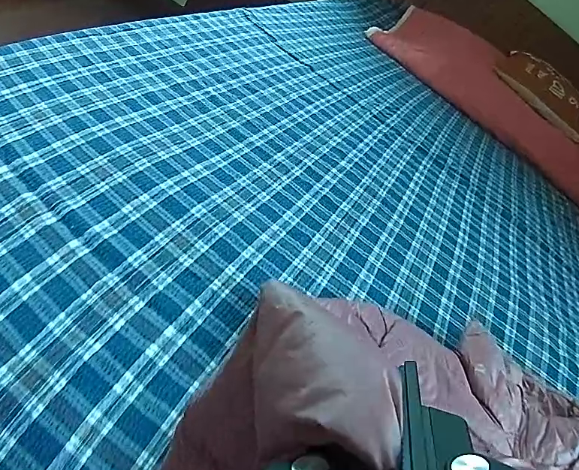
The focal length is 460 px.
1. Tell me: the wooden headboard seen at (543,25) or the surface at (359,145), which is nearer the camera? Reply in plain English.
That would be the surface at (359,145).
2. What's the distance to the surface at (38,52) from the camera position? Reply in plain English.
I'd estimate 47.0 centimeters.
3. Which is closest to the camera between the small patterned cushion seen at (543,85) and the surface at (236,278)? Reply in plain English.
The surface at (236,278) is closer to the camera.
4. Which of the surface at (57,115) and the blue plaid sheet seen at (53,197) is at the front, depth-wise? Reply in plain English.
Looks like the blue plaid sheet seen at (53,197).
